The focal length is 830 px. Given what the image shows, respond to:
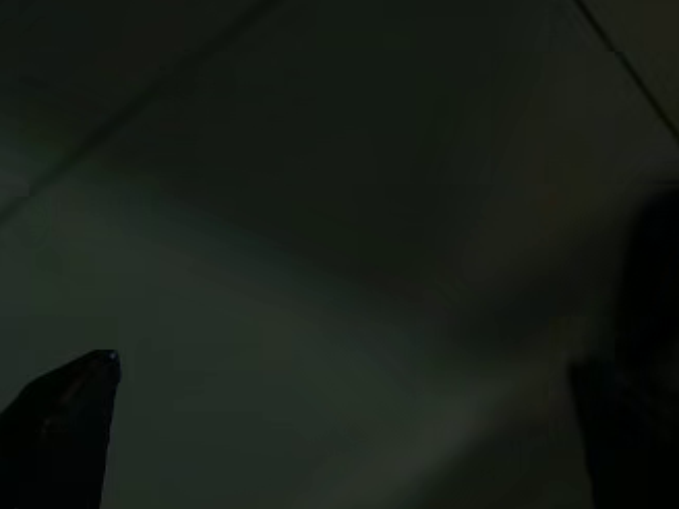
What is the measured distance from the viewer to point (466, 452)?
0.561m

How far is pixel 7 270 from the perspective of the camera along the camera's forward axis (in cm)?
59.2

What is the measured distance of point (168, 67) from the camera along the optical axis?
56.2 centimetres

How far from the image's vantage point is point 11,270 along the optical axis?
1.941 feet

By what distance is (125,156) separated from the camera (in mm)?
571

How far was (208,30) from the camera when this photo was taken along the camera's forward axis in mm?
556

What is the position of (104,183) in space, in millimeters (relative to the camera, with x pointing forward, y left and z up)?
(575, 165, 50)

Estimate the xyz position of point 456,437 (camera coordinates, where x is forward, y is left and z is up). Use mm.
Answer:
(561, -78, -123)

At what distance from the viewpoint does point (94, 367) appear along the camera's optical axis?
3.99 inches

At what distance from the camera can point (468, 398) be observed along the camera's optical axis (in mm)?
557

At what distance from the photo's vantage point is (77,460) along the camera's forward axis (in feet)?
0.298

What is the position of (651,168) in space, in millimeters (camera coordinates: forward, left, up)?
(539, -196, 54)
